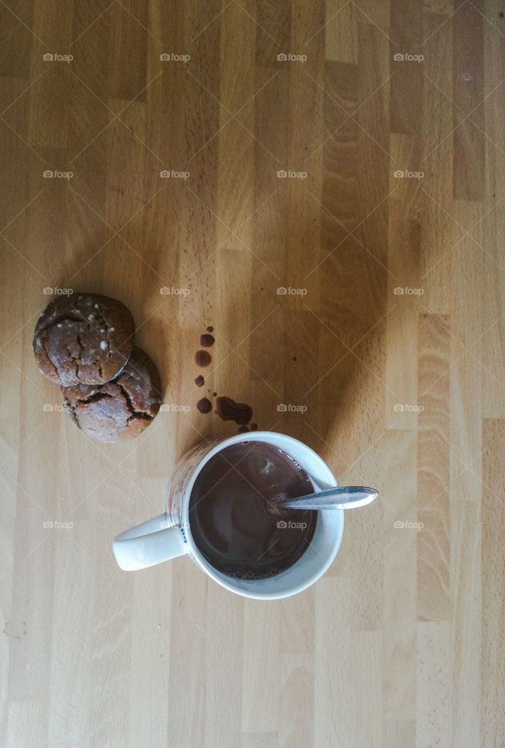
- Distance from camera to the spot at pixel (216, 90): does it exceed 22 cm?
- Yes
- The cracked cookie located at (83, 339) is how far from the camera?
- 40.1 cm
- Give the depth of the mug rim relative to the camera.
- 34.2 cm
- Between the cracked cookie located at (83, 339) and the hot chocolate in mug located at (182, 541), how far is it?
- 13.5 cm
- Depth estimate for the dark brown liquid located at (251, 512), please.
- 38.7 cm
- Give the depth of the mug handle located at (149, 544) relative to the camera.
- 33.0 cm
